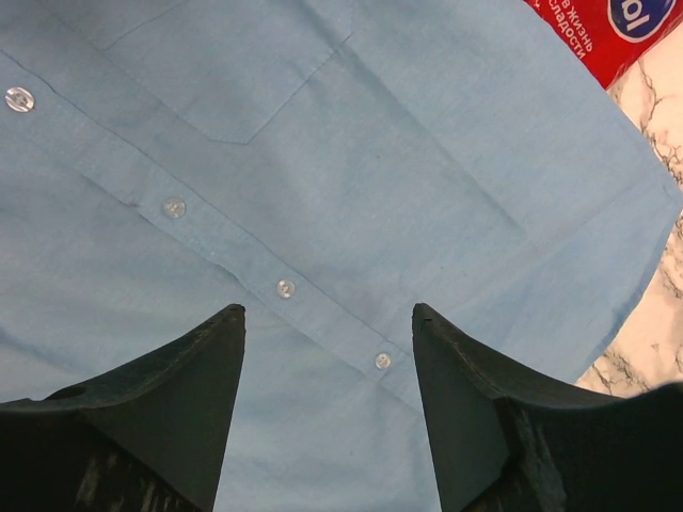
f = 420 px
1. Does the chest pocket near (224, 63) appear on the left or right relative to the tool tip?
left
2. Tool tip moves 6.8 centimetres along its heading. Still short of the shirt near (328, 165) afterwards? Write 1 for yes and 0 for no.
1
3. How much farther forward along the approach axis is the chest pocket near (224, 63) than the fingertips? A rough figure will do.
6 inches
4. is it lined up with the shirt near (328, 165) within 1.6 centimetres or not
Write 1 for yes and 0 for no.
0
